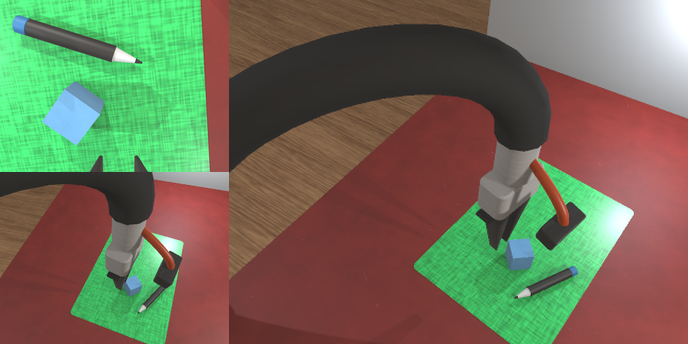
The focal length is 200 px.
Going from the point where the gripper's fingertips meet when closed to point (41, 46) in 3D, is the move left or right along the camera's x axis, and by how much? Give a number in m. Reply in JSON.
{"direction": "left", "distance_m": 0.079}

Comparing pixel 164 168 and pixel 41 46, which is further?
pixel 164 168

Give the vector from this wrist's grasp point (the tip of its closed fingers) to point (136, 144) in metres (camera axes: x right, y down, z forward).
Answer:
(0.022, 0.009, 0.080)

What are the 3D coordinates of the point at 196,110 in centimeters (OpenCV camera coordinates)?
(8.8, 2.6, 21.5)

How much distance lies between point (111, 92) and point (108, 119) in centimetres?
3.1

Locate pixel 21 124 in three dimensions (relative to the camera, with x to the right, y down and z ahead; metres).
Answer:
(-0.105, 0.044, 0.226)

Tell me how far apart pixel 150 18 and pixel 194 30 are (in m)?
0.044

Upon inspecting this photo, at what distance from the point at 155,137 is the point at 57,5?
0.564ft

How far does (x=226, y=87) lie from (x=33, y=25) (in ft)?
0.662

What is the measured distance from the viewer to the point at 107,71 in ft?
0.689

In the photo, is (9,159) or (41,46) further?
(9,159)

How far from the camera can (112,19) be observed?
7.86 inches

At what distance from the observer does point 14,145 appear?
0.232 m

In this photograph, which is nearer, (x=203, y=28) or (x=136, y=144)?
(x=203, y=28)

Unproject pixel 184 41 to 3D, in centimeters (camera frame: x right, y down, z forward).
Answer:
(7.0, -4.4, 20.1)

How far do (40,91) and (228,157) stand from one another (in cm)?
22.1

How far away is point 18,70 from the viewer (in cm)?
21.4

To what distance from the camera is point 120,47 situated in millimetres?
205

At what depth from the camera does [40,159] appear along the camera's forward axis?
0.768 feet

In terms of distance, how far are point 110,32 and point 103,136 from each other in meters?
0.113

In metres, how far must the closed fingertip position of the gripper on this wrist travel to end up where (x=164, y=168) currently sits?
0.107

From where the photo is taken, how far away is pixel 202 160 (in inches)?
8.90

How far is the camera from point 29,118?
8.83 inches

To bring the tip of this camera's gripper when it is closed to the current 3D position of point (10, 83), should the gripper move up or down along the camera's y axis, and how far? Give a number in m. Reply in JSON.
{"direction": "up", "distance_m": 0.060}

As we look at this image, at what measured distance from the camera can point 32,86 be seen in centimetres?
21.7
